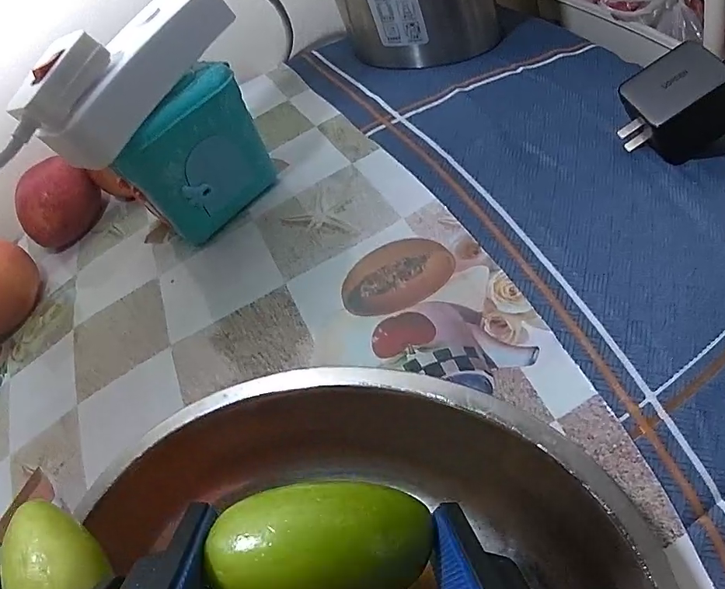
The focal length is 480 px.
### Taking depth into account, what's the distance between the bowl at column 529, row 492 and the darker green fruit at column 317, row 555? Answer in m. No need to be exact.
Best guess: 0.07 meters.

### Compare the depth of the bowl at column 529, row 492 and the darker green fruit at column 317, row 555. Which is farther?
The bowl is the farther one.

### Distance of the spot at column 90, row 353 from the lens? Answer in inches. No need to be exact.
About 10 inches.

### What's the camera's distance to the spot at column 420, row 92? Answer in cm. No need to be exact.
It's roughly 31 centimeters from the lens.

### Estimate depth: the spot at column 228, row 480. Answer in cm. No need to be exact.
It's 16 centimeters away.

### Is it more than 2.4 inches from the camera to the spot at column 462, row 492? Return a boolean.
True

